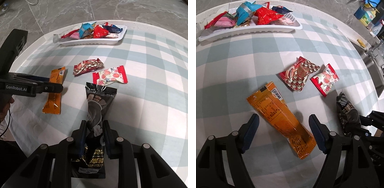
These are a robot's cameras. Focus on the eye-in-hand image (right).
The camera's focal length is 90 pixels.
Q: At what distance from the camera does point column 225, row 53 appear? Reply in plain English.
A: From where the picture was taken, point column 225, row 53 is about 13.3 cm away.
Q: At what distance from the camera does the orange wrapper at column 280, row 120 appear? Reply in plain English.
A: From where the picture was taken, the orange wrapper at column 280, row 120 is about 11.2 cm away.
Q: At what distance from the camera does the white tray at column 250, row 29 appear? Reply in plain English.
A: From where the picture was taken, the white tray at column 250, row 29 is about 15.1 cm away.
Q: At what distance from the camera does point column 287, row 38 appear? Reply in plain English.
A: From where the picture was taken, point column 287, row 38 is about 19.4 cm away.
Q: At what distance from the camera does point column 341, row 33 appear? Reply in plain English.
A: From where the picture was taken, point column 341, row 33 is about 35.9 cm away.
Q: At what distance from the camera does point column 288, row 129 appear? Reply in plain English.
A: From where the picture was taken, point column 288, row 129 is about 11.2 cm away.
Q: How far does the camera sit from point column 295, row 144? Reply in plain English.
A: From where the picture was taken, point column 295, row 144 is about 11.0 cm away.
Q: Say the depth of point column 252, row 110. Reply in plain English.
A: Measured from the camera, point column 252, row 110 is 12.1 cm away.
